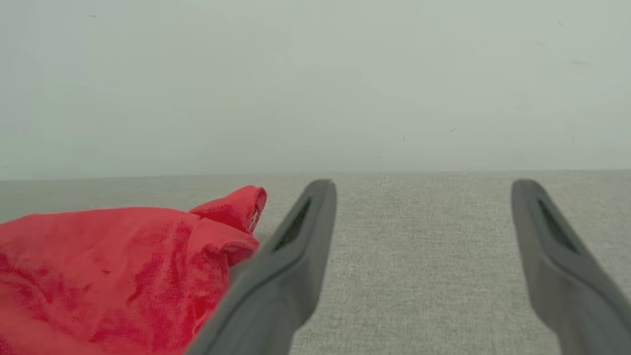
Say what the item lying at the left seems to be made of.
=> Soft, plush fabric
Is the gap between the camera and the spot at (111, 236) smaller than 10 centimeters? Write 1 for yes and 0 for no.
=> 0
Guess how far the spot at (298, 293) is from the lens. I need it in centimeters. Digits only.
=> 8.5
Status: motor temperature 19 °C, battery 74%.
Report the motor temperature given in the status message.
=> 19 °C
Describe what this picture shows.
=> A crumpled red cloth lies at the left on a grey textured surface in front of a pale wall, with two grey gripper fingers in the foreground.
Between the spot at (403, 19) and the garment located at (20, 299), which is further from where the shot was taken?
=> spot at (403, 19)
